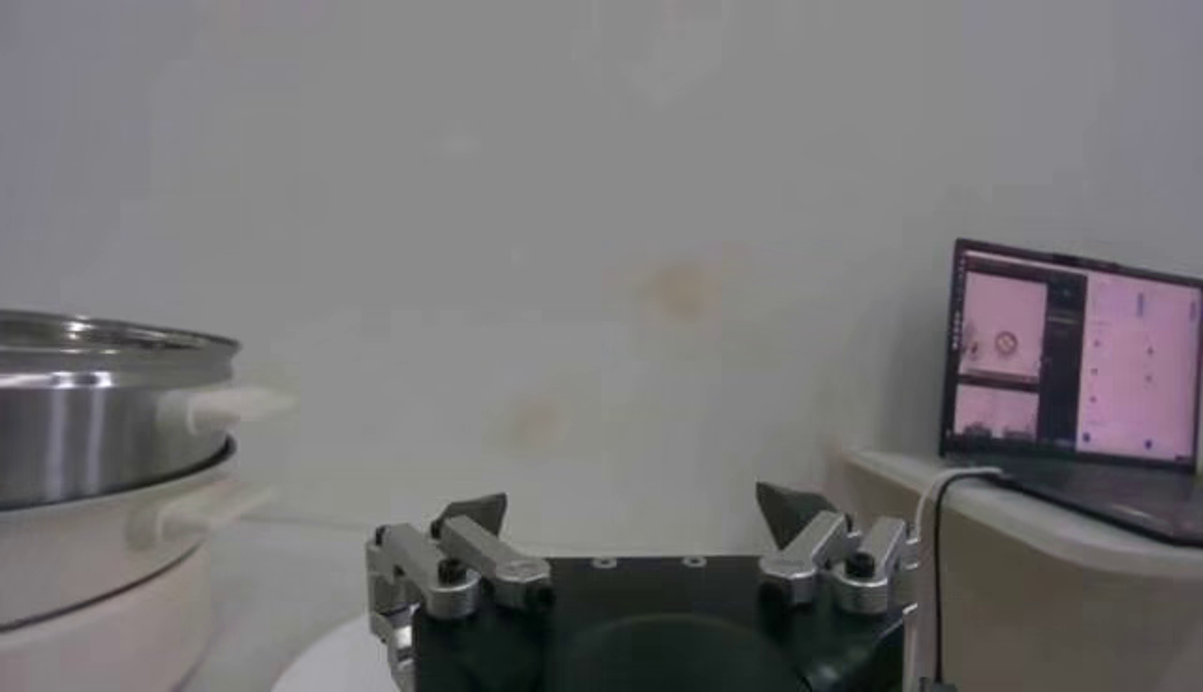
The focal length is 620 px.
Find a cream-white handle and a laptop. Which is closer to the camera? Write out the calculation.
Cream-white handle: pixel (202, 510), depth ≈ 35.3 cm
Laptop: pixel (1076, 331), depth ≈ 76.8 cm
Compare the depths: 35.3 < 76.8
Closer to the camera: cream-white handle
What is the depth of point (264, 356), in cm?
70.9
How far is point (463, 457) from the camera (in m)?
0.746
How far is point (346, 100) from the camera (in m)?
0.712
